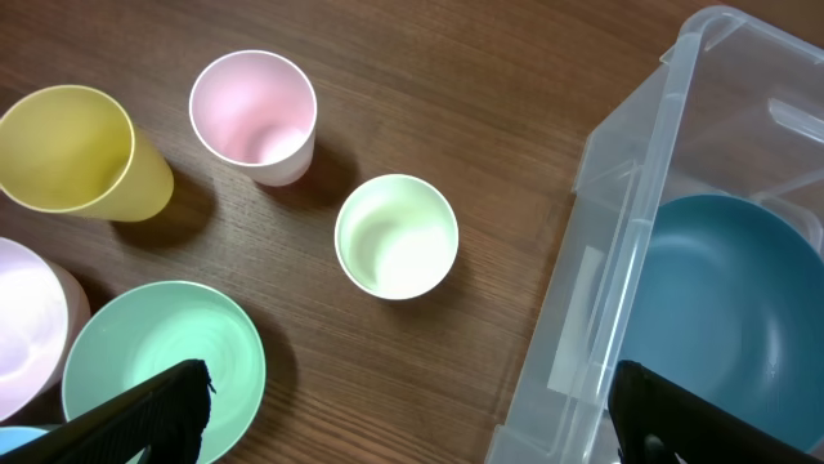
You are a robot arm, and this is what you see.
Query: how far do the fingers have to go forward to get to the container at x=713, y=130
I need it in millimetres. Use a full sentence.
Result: Looking down the gripper's axis, the fingertips are behind the container at x=713, y=130 by 255 millimeters.
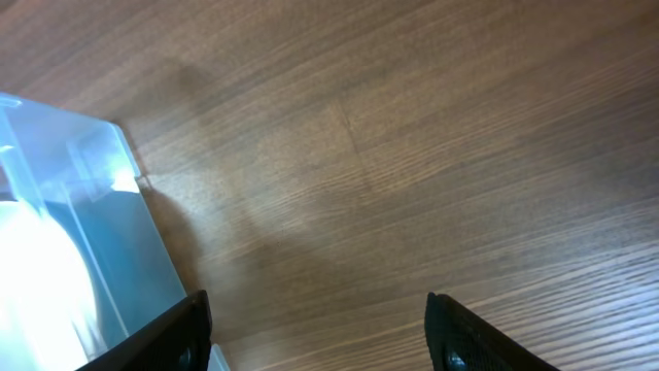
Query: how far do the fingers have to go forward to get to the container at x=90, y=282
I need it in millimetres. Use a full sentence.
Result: Looking down the gripper's axis, the fingertips are behind the container by 129 millimeters.
